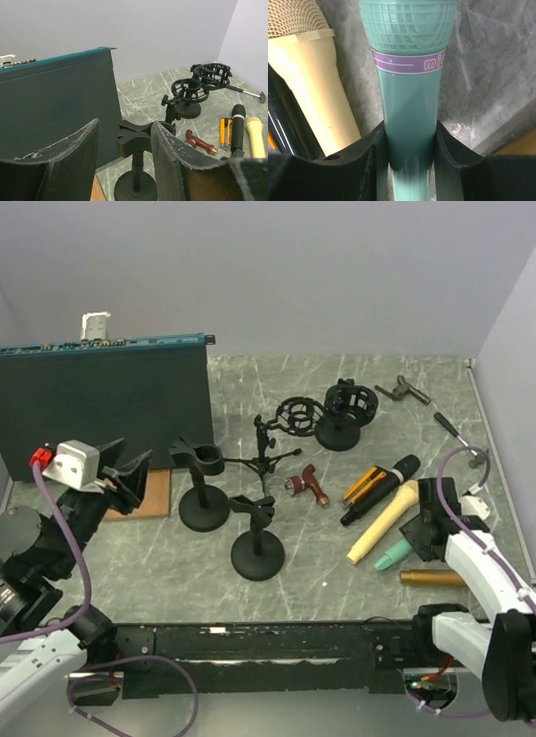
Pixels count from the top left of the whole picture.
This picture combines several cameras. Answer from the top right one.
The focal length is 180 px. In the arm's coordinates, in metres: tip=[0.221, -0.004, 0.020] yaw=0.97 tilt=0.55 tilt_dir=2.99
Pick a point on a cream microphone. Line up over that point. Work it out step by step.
Cream microphone: at (301, 71)
Spot straight below the gripper: (412, 122)
Error right in the picture ≈ -0.066 m
Error up in the picture ≈ 0.045 m
Picture right, in the arm's axes = (cos(yaw), sin(yaw)) = (cos(0.97), sin(0.97)) = (0.565, 0.825)
Picture up, in the arm's axes = (-sin(yaw), cos(yaw)) = (-0.825, 0.565)
Move = error right × picture right + error up × picture up = -0.066 × (0.565, 0.825) + 0.045 × (-0.825, 0.565) = (-0.074, -0.029) m
Goal = tip + move = (0.221, -0.004) + (-0.074, -0.029) = (0.147, -0.033) m
Length of the move = √((-0.074)² + (-0.029)²) = 0.079 m
Lined up already (within 0.02 m)? 0.079 ≥ 0.02, so no
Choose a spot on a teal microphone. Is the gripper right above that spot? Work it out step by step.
Teal microphone: at (408, 62)
Spot straight below the gripper: (412, 122)
Error right in the picture ≈ 0.015 m, after correcting for the viewing angle (in raw pixels, the point is left of the landing spot)
Error up in the picture ≈ 0.058 m
Picture right, in the arm's axes = (cos(yaw), sin(yaw)) = (cos(0.97), sin(0.97)) = (0.565, 0.825)
Picture up, in the arm's axes = (-sin(yaw), cos(yaw)) = (-0.825, 0.565)
Move = error right × picture right + error up × picture up = 0.015 × (0.565, 0.825) + 0.058 × (-0.825, 0.565) = (-0.039, 0.045) m
Goal = tip + move = (0.221, -0.004) + (-0.039, 0.045) = (0.182, 0.041) m
Length of the move = √((-0.039)² + 0.045²) = 0.060 m
Lined up (within 0.02 m)? 0.060 ≥ 0.02, so no
